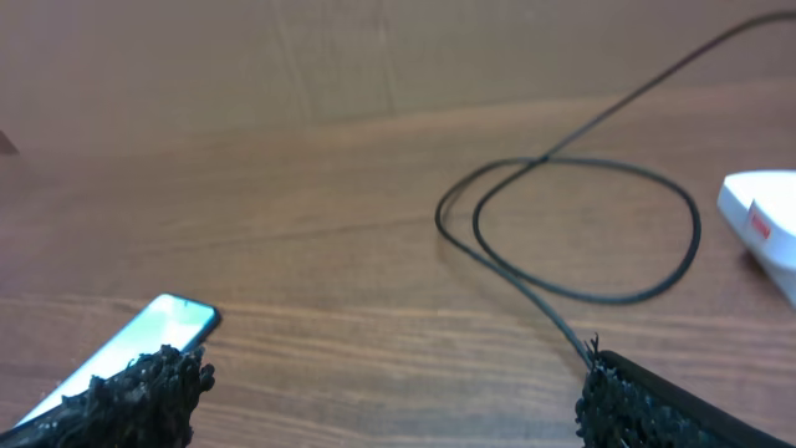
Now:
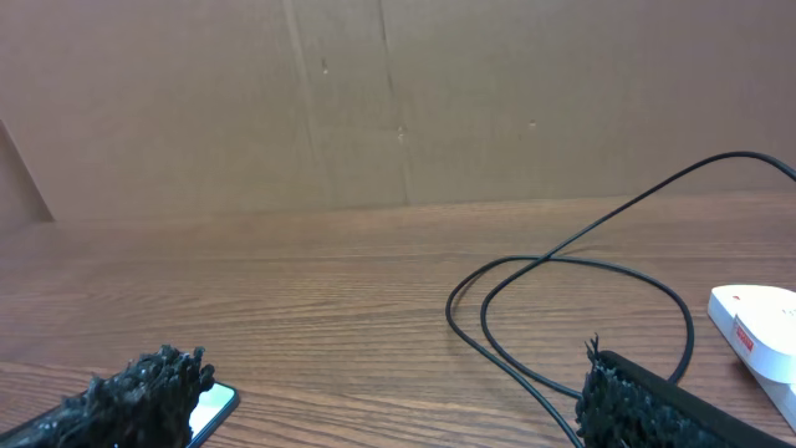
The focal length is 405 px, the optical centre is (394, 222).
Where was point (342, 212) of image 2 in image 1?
[324, 126]
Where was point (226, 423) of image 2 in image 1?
[208, 341]
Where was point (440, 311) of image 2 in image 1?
[429, 220]
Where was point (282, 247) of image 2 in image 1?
[261, 165]
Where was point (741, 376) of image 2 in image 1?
[750, 268]
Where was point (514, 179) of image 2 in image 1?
[508, 79]
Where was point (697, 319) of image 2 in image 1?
[704, 213]
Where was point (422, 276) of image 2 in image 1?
[410, 186]
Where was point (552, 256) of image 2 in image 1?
[550, 157]
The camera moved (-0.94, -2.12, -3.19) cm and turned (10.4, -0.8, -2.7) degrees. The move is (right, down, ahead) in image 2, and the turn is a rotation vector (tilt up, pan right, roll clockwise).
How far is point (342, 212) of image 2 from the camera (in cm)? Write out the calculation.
Same point in image 1: (324, 126)
Lens distortion: small
Without the rotation = (324, 126) rotated by (-10.4, 0.8, 2.7) degrees = (334, 198)
Shift in y = 198 - 212 = -14 px
Pixels from centre = 198 - 222 = -24 px
Depth = (focal length · move down - pixels from centre · move ahead) / shift = (405 · (-2.12) - (-24) · (-3.19)) / (-14) = (-858.6 - 76.56) / (-14) = -935.16 / (-14) = 66.8 cm
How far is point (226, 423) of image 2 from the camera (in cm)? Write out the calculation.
Same point in image 1: (208, 341)
Lens distortion: small
Without the rotation = (208, 341) rotated by (-10.4, 0.8, 2.7) degrees = (194, 415)
Shift in x = 194 - 226 = -32 px
Pixels from centre = 194 - 394 = -200 px
Depth = (focal length · move right - pixels from centre · move ahead) / shift = (405 · (-0.94) - (-200) · (-3.19)) / (-32) = (-380.7 - 638) / (-32) = -1018.7 / (-32) = 31.8 cm
